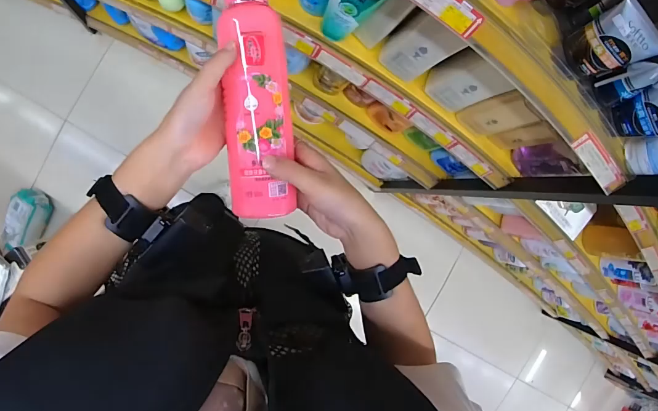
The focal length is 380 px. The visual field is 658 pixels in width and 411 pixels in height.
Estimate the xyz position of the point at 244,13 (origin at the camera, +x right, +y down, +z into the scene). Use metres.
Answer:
(-0.065, -0.169, 0.296)

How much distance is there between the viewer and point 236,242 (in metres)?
0.41

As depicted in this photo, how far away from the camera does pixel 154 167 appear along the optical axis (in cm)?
27.7

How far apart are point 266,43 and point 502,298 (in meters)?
1.54

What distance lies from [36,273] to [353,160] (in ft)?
3.40

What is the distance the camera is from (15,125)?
101.6 cm

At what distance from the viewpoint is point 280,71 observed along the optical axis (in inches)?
12.37

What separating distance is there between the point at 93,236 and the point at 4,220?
114.5 centimetres

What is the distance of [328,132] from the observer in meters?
1.15

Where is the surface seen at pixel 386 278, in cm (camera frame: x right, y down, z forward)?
(5.6, 6.6, 34.6)

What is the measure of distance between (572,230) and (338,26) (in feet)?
1.99

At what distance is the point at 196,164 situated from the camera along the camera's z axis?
303 mm

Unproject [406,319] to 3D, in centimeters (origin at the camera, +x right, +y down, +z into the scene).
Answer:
(8.0, 10.9, 35.3)

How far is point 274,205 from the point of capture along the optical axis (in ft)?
1.06

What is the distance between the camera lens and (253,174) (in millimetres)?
311

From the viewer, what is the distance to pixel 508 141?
57.6 cm
